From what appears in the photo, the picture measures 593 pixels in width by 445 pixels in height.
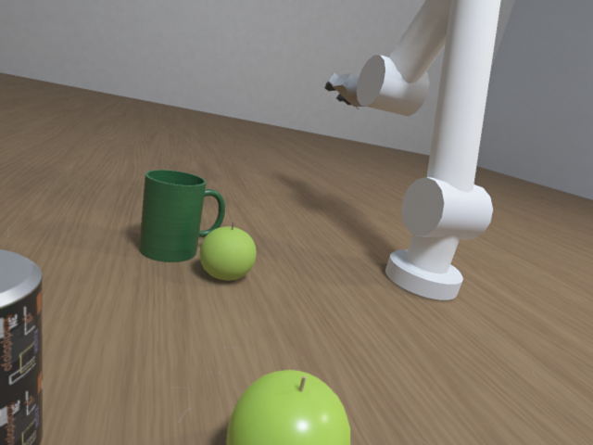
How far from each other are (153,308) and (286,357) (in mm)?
150

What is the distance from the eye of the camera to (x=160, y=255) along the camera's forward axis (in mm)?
481

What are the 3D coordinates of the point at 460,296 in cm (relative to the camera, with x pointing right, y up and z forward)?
(26.3, -11.8, 58.4)

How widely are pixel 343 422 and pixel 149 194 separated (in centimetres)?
36.0

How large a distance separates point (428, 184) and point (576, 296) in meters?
0.43

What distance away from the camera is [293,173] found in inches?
50.67

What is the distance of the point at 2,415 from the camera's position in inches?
7.25

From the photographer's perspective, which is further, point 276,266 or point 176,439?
point 276,266

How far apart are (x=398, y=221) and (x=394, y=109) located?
370 mm

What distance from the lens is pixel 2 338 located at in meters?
0.17

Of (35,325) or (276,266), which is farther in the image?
(276,266)

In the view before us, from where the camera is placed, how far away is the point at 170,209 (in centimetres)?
46.3

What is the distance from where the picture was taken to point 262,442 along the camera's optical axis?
198 mm

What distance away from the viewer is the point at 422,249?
21.92 inches

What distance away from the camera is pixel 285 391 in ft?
0.71

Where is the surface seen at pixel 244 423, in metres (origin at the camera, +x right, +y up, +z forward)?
(-0.030, -0.115, 0.210)

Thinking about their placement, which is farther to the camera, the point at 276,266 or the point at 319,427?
the point at 276,266
